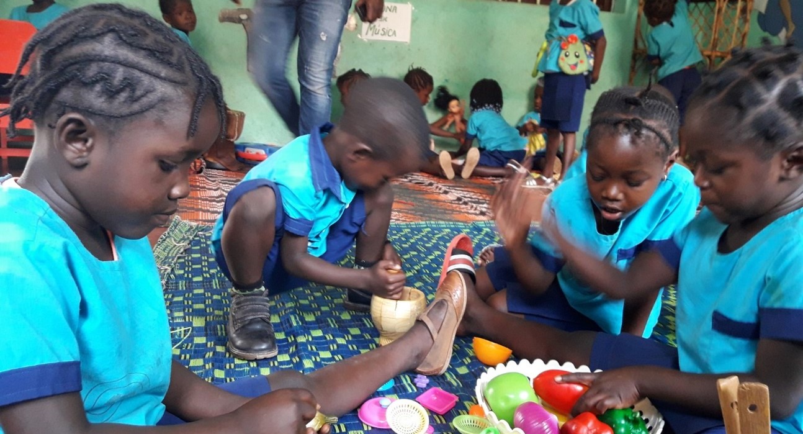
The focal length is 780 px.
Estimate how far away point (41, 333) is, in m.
0.76
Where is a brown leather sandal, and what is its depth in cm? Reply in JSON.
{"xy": [445, 327], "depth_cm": 129.9}
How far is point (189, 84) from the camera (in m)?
0.82
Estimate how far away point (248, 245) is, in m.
1.34
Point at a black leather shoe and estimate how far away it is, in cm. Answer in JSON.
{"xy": [251, 327], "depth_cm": 132.6}
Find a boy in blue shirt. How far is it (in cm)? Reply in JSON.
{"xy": [320, 213], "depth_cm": 138.4}
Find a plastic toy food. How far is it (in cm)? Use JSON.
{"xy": [557, 390], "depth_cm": 110.9}
